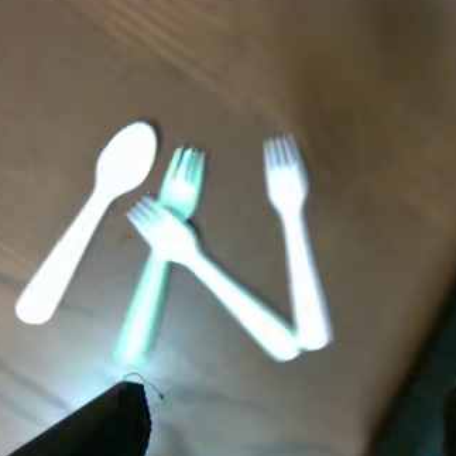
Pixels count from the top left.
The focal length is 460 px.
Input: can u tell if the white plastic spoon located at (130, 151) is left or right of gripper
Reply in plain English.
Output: Left for the white plastic spoon.
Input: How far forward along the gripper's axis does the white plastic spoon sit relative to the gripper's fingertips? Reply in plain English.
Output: Approximately 0.248 meters.
